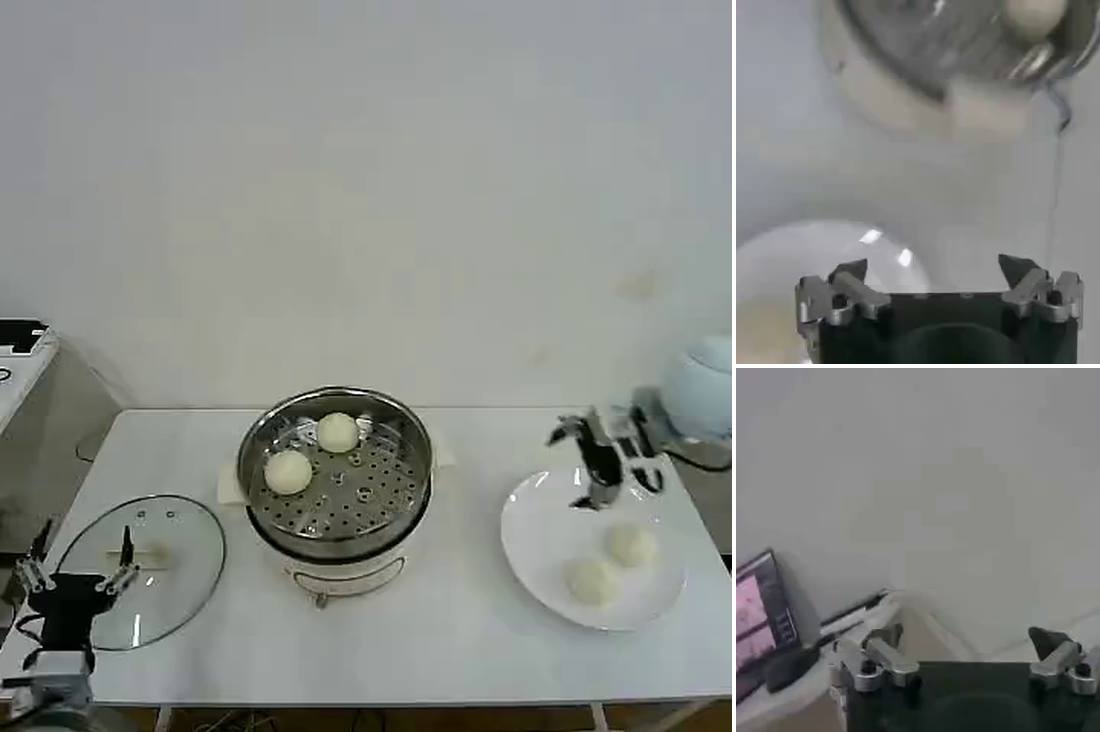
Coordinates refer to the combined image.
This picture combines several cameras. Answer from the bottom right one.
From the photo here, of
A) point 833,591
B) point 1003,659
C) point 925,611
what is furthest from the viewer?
point 833,591

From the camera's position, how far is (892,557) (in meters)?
0.740

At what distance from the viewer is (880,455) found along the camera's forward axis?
2.358ft

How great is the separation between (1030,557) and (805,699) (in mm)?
462

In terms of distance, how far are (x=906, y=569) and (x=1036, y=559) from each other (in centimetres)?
28.0

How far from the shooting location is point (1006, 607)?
26.27 inches

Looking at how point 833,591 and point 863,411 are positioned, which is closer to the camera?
point 863,411

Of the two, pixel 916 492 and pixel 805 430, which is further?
pixel 805 430

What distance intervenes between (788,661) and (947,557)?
1.154 ft

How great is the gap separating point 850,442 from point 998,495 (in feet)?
1.138

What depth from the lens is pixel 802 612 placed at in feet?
2.749

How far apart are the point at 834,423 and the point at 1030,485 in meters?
0.448

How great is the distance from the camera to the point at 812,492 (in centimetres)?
78.9

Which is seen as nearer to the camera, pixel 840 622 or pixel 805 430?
pixel 840 622

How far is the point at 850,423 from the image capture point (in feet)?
2.403

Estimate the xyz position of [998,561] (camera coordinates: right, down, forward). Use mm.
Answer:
(167, 24, 662)

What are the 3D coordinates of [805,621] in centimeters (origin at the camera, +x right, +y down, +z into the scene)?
(-27.4, 17.7, 83.7)

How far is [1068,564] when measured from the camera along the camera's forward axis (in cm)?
61.6

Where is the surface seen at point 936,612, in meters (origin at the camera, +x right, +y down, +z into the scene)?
(0.042, 0.139, 0.721)

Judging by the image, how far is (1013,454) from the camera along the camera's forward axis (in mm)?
625

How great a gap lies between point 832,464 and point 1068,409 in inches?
20.00

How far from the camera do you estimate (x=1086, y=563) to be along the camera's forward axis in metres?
0.605

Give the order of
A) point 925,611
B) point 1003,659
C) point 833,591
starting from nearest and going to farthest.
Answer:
point 1003,659, point 925,611, point 833,591
